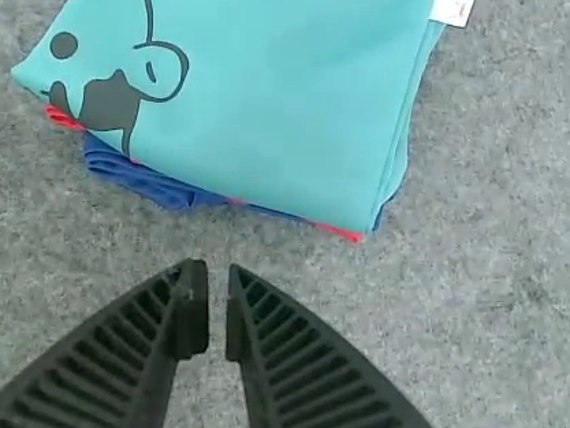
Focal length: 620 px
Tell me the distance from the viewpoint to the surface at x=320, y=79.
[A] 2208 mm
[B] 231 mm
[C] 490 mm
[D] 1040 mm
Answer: [B]
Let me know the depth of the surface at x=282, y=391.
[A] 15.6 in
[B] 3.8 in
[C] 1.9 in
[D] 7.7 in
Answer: [B]
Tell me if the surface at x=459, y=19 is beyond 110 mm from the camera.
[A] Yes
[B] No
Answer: [A]
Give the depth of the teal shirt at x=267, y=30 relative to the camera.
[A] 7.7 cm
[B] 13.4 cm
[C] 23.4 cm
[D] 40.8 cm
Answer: [C]
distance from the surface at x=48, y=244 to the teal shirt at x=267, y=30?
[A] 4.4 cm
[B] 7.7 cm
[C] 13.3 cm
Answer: [C]
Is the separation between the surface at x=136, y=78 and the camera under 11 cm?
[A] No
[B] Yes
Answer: [A]
